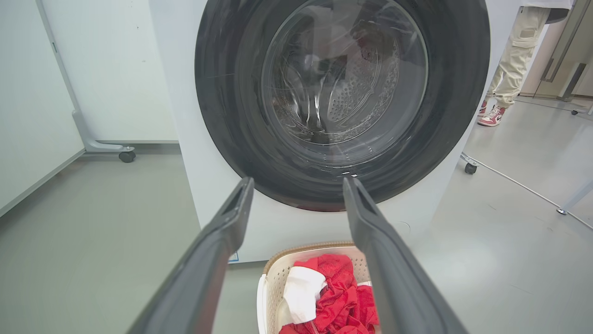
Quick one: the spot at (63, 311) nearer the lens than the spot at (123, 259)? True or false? true
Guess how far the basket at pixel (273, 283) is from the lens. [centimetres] 47.5
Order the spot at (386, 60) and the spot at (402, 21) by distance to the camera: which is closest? spot at (402, 21)
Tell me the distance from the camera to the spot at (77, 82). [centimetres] 105.4
